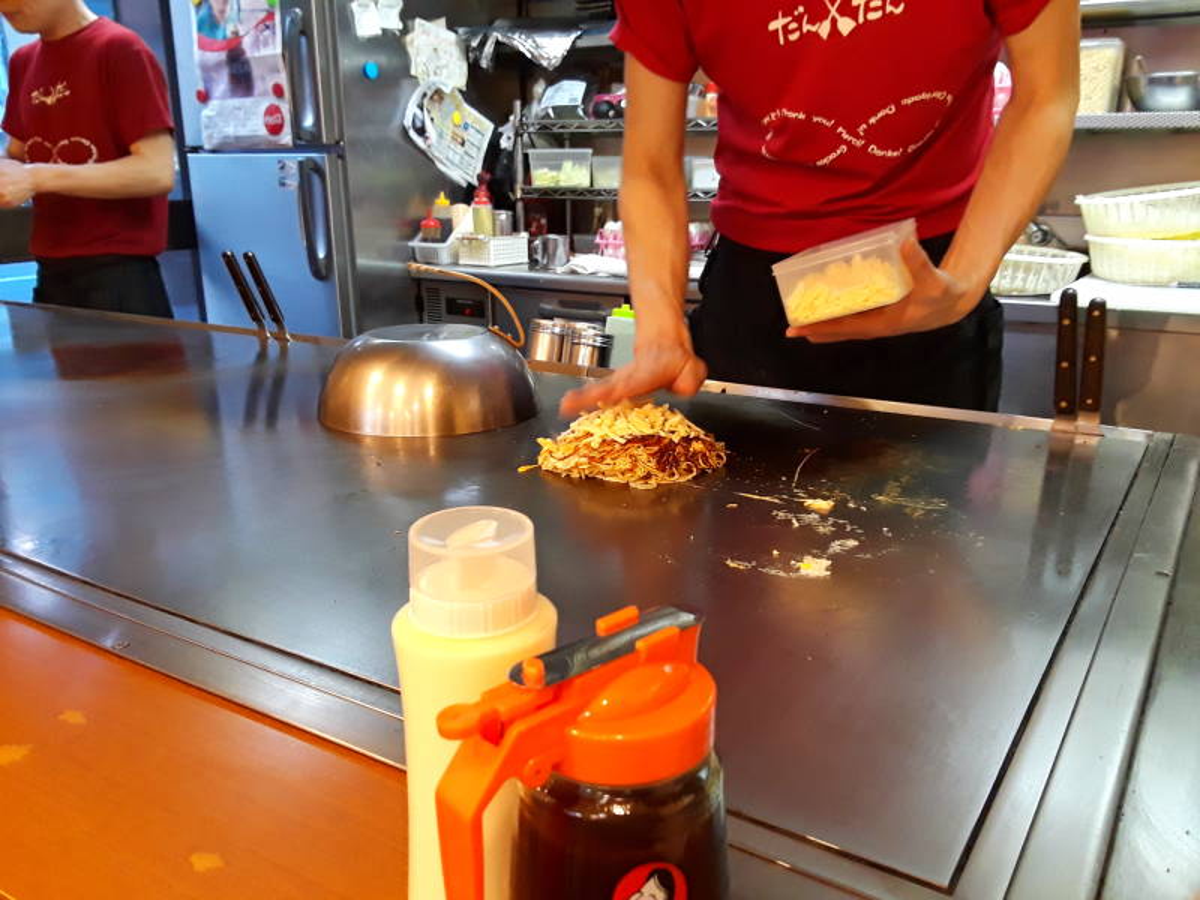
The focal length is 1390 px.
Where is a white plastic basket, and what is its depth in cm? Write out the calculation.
Position in the image: (1035, 270)
Edge pixels: (992, 279), (1086, 260)
Apparent size = √((1086 - 992)² + (279 - 260)²) = 96 px
Actual size ≈ 16.8 cm
Depth = focal length × actual size / apparent size = 1390 × 16.8 / 96 = 243.2 cm
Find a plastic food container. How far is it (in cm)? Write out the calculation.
Position in the image: (845, 275)
Edge pixels: (783, 300), (915, 236)
Apparent size = √((915 - 783)² + (300 - 236)²) = 147 px
Actual size ≈ 12.9 cm
Depth = focal length × actual size / apparent size = 1390 × 12.9 / 147 = 122.0 cm
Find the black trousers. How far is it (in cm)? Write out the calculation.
Position in the image: (843, 365)
Edge pixels: (693, 314), (999, 374)
Apparent size = √((999 - 693)² + (374 - 314)²) = 312 px
Actual size ≈ 35.7 cm
Depth = focal length × actual size / apparent size = 1390 × 35.7 / 312 = 159.0 cm
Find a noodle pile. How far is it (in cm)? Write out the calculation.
Position in the image: (632, 447)
Edge pixels: (542, 447), (723, 447)
Apparent size = 723 - 542 = 181 px
Actual size ≈ 16.9 cm
Depth = focal length × actual size / apparent size = 1390 × 16.9 / 181 = 129.8 cm
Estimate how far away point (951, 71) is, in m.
1.398
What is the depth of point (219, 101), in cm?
321.4
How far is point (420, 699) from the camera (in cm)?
72.3
